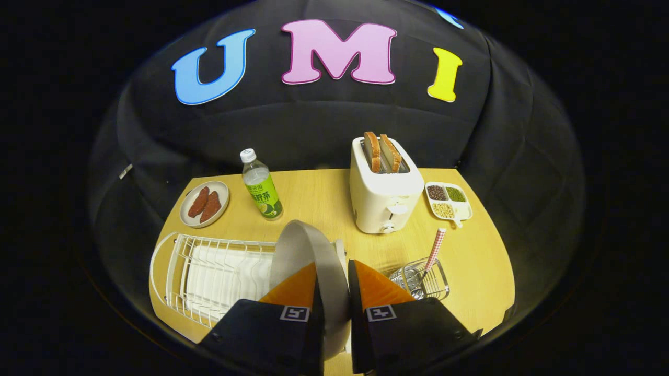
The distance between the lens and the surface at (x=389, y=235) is 38.4cm.
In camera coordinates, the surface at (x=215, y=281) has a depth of 25.7cm.
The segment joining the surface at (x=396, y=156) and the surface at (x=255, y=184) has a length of 28.0cm.
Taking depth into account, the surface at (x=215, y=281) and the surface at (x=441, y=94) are 96.0cm apart.
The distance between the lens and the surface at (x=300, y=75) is 36.3cm.
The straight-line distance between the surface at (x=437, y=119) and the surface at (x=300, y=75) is 54.6cm.
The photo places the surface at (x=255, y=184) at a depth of 30.9cm.
